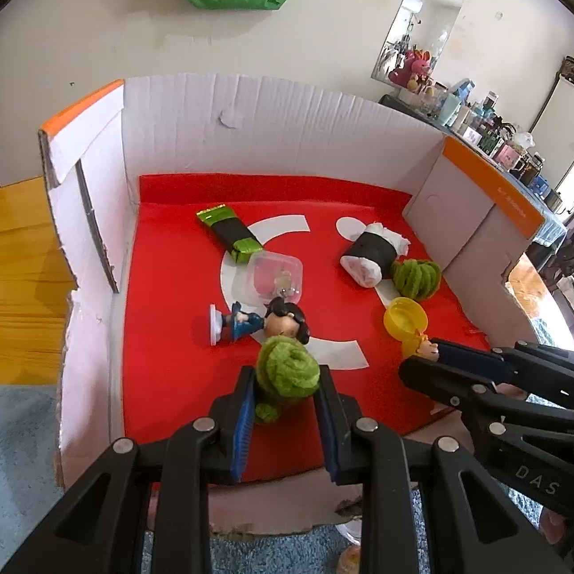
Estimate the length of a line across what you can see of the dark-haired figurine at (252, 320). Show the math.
Real size ≈ 4.8 cm
Endpoints: (210, 321), (305, 320)
Size in pixels = √((305 - 210)² + (321 - 320)²) = 95 px
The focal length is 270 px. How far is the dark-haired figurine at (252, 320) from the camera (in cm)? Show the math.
Distance = focal length · real size / size in pixels = 270 · 4.8 / 95 = 13.6 cm
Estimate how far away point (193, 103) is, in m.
0.14
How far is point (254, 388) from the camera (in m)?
0.11
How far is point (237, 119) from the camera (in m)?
0.16
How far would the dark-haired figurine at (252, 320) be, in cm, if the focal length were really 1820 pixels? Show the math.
Distance = focal length · real size / size in pixels = 1820 · 4.8 / 95 = 92.0 cm
